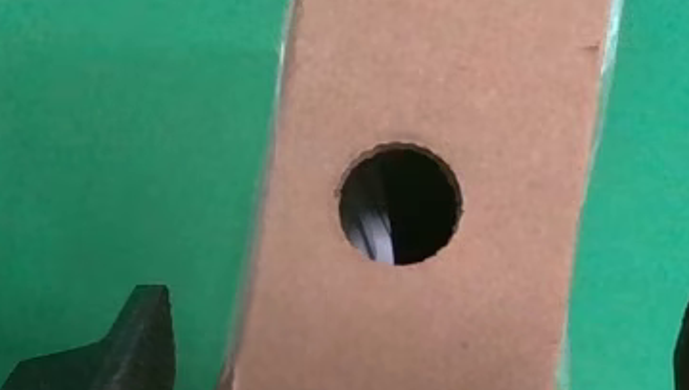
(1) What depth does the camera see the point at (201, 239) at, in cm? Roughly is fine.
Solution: The point at (201, 239) is at a depth of 37 centimetres.
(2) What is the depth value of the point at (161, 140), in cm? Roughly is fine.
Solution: From the lens, the point at (161, 140) is about 37 centimetres away.
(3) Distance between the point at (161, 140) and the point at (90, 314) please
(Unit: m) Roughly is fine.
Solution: The 3D distance between the point at (161, 140) and the point at (90, 314) comes to 0.08 metres.
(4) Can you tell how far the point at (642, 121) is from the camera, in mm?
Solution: Looking through the camera, the point at (642, 121) is about 388 millimetres away.
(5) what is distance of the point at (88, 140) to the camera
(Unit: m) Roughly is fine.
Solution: In camera coordinates, the point at (88, 140) has a depth of 0.37 metres.
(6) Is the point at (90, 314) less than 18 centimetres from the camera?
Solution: no
